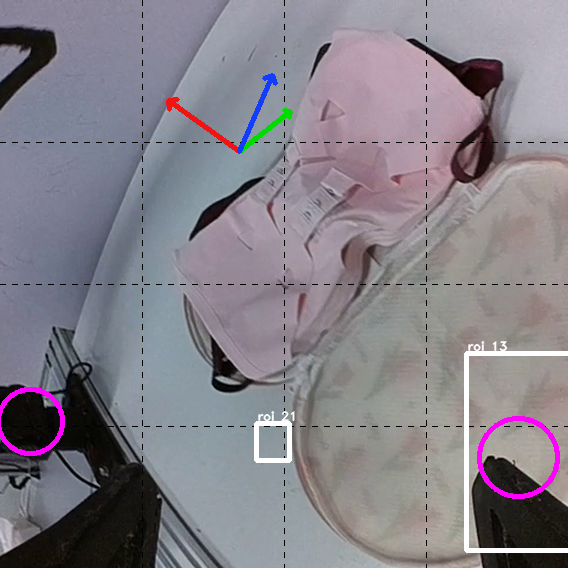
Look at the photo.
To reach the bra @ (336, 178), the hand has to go right.
